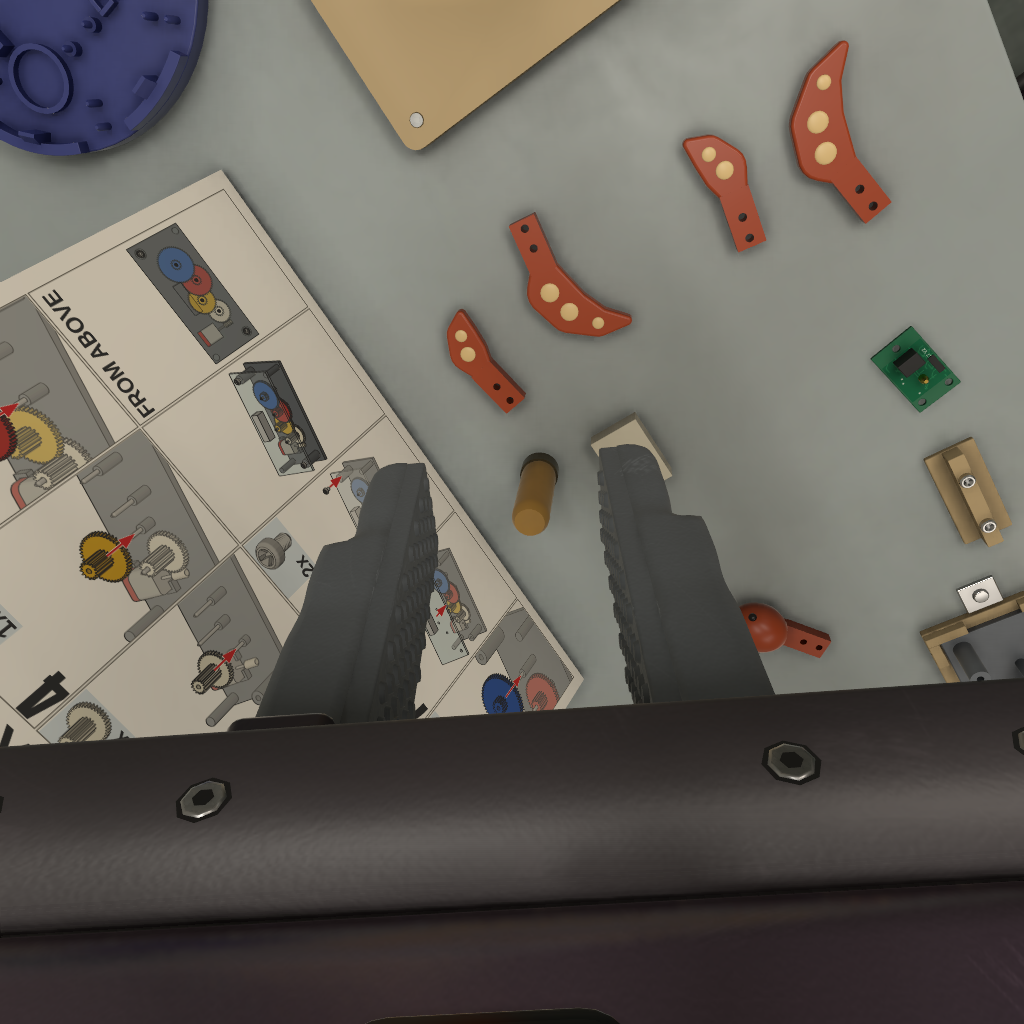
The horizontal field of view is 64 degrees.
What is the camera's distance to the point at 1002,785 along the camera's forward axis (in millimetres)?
65

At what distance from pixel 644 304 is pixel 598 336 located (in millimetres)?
33

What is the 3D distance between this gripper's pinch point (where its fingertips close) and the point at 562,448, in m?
0.38

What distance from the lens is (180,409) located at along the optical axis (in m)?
0.44

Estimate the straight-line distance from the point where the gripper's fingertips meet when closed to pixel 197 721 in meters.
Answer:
0.33

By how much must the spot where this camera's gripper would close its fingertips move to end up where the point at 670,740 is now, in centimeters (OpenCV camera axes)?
(1.3, 2.3, -9.2)

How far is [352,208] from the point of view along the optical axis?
0.48m

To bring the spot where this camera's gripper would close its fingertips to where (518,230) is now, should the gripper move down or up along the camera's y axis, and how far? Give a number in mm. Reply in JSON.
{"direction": "up", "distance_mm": 158}

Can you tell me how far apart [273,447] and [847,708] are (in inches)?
17.24

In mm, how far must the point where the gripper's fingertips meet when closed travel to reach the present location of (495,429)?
378

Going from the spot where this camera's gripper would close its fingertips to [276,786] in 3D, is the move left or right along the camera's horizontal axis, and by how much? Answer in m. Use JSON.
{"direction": "left", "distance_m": 0.021}

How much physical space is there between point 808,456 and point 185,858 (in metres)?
0.51

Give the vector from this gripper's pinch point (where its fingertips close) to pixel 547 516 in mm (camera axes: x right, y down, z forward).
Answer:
(20, 5, 320)

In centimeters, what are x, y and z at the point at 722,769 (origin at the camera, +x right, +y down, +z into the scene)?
(1.8, 2.2, 6.9)

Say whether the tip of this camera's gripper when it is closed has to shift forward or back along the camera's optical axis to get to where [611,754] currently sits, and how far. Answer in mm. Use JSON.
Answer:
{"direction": "back", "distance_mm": 92}

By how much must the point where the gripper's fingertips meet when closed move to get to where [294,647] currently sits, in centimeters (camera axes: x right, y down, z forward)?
(-3.0, 2.1, -5.4)

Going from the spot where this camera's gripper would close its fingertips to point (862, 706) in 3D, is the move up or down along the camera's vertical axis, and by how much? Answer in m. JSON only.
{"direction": "down", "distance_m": 0.020}

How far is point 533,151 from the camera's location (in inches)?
17.99

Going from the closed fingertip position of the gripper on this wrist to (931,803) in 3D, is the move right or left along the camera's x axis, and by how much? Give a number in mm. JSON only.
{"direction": "right", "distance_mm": 32}

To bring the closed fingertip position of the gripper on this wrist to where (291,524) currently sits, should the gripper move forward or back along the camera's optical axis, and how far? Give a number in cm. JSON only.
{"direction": "forward", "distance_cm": 31.1}
